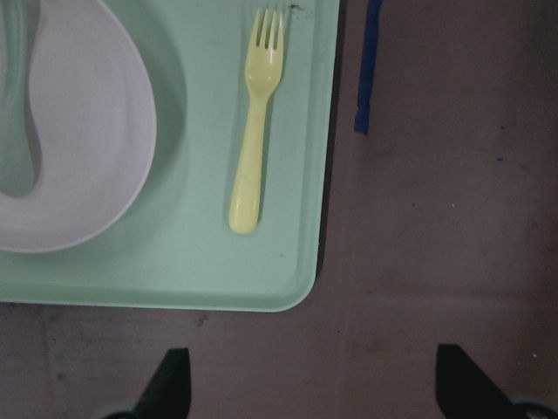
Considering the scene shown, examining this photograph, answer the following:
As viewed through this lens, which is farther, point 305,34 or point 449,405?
point 305,34

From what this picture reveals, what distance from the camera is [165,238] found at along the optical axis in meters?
0.316

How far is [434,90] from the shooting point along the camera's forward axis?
0.290m

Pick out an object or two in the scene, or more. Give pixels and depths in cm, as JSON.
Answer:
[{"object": "fork", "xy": [257, 132], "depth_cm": 29.1}, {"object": "plate", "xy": [78, 132], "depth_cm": 29.0}]

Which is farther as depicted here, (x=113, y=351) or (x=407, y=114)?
(x=113, y=351)

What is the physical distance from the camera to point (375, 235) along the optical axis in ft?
1.050

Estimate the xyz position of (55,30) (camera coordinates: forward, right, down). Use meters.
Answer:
(0.271, -0.151, -0.121)

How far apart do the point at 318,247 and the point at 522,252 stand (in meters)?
0.166

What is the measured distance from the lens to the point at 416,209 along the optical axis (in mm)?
315

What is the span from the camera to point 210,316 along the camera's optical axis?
338mm

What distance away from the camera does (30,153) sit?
0.961 ft

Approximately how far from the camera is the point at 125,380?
353 millimetres

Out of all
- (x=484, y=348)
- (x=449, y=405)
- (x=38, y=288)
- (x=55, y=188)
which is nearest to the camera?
(x=449, y=405)

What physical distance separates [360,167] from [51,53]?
231 mm

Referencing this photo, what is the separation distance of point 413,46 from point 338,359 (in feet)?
0.842

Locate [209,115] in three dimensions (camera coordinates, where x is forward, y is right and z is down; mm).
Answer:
(292, -51, -69)

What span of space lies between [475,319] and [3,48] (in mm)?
413

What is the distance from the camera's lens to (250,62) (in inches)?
10.94
